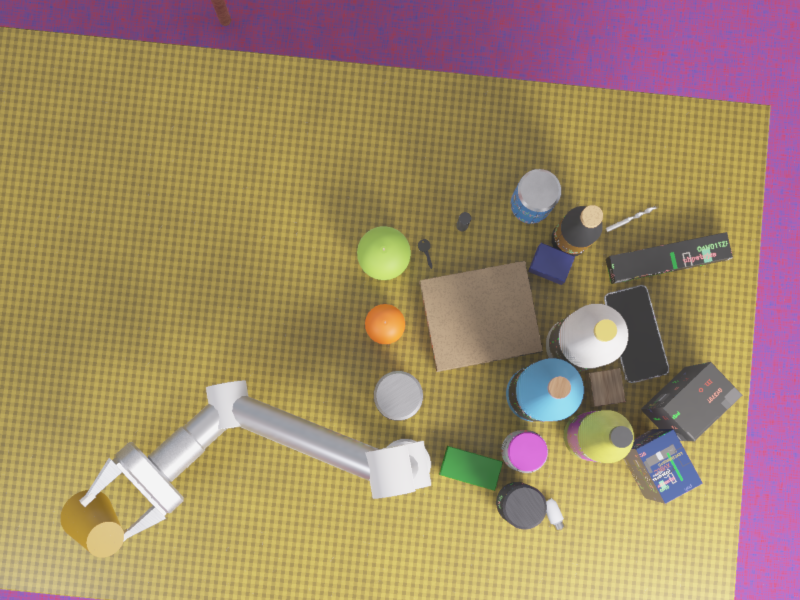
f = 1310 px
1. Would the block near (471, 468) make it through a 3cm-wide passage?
nope
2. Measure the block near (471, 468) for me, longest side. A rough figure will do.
approx. 9cm
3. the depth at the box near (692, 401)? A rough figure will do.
approx. 191cm
